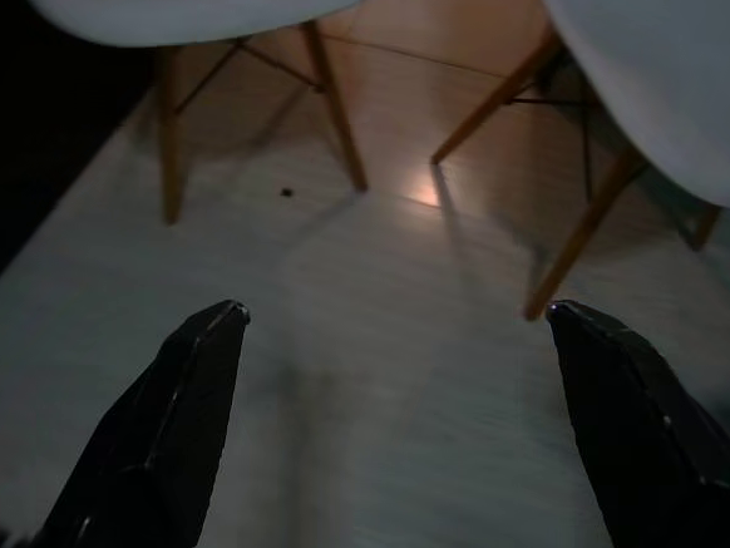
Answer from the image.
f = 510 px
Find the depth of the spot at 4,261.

0.841 m

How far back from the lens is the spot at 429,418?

0.811 m

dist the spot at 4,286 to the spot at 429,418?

0.736 m

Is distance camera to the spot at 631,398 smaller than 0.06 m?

No

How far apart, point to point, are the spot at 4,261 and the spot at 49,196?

0.130 m

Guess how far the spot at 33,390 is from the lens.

0.794 m

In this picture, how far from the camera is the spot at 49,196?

0.869 m

